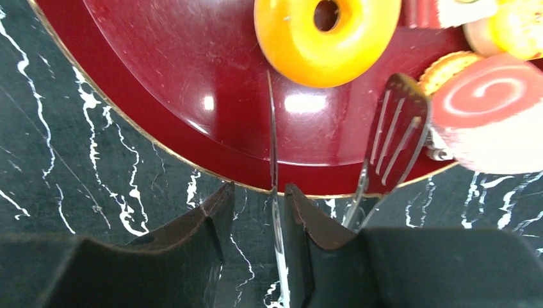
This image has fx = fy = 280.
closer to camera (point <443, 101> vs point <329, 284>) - point <329, 284>
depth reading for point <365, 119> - 18.3 cm
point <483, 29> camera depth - 14.4 cm
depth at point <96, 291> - 3.5 cm
